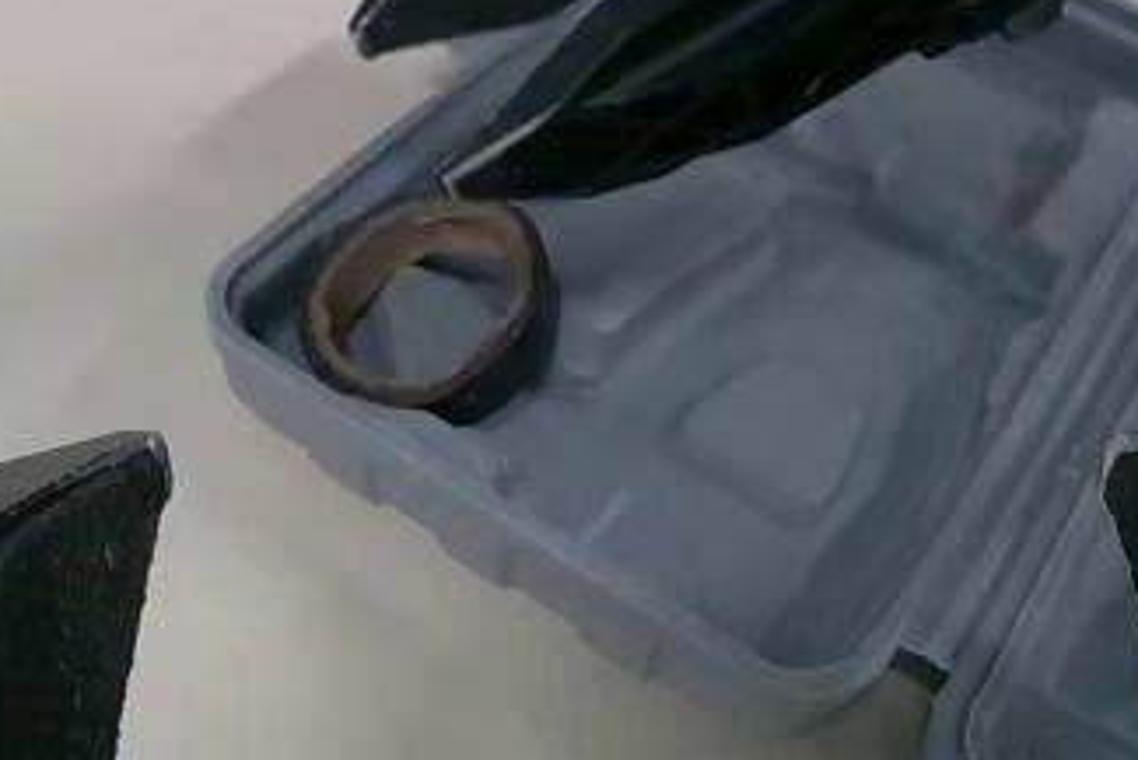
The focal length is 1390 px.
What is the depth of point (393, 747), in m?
0.195
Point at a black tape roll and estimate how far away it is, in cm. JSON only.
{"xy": [404, 236], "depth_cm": 24.3}
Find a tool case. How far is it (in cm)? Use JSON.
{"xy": [863, 341], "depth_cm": 24.5}
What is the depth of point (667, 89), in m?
0.174
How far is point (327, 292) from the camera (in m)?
0.231
